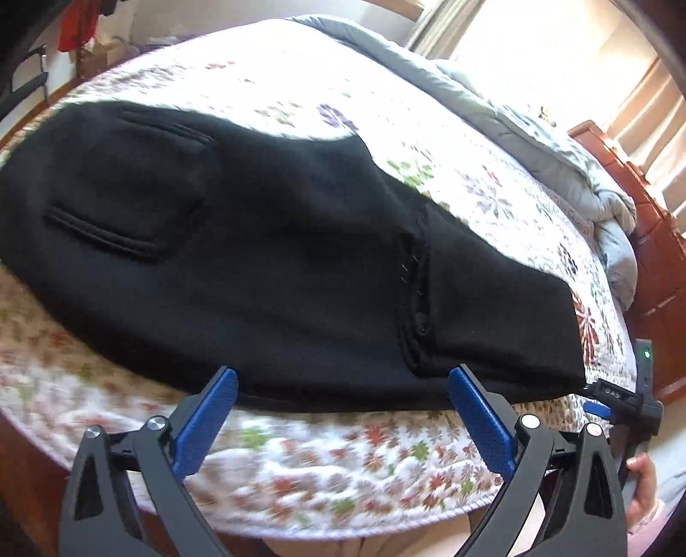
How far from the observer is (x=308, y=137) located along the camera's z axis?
24.6 centimetres

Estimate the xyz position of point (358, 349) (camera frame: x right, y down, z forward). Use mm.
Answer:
(9, 34, 151)

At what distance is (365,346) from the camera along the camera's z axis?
0.505 ft

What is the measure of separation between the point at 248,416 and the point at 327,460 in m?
0.05

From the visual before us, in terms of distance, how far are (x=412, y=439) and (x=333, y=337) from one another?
82mm

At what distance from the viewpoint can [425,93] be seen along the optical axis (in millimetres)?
773

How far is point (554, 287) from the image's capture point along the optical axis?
227 mm

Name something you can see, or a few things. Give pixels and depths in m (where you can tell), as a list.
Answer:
- patch pocket (129,189): 0.106 m
- grey duvet (536,133): 0.672 m
- wooden dresser (660,240)
- black pants (279,257): 0.154 m

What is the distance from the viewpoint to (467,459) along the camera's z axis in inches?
5.85

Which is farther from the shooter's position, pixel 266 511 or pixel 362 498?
pixel 362 498

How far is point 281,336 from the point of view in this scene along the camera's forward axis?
13.4cm

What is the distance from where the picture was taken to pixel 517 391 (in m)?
0.18

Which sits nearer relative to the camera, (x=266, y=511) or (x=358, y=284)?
(x=266, y=511)

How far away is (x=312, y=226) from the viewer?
0.17 metres

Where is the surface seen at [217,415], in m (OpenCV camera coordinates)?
(-0.047, 0.047, 0.084)

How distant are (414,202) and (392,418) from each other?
7.35 inches

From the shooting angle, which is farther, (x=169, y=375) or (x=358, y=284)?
(x=358, y=284)

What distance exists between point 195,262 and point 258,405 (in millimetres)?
83
